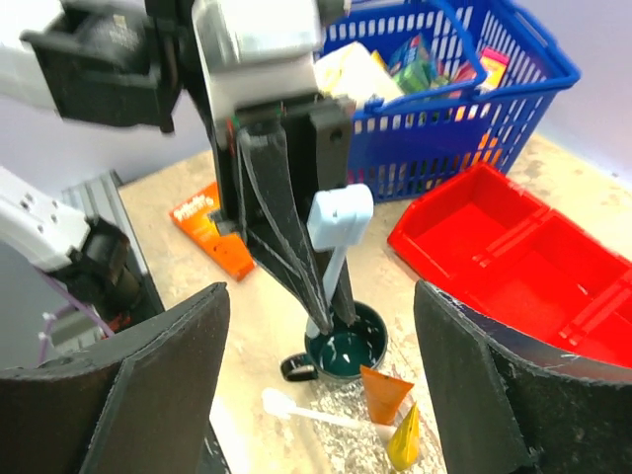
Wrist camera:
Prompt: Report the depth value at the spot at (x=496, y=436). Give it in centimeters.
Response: 7.8 centimeters.

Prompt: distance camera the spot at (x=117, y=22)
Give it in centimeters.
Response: 24.7 centimeters.

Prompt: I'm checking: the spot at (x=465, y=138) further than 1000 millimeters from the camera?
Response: No.

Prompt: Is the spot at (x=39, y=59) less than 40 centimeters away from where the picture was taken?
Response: Yes.

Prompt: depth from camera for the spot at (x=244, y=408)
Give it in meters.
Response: 0.464 meters.

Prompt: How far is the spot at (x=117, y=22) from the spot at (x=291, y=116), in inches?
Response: 5.9 inches.

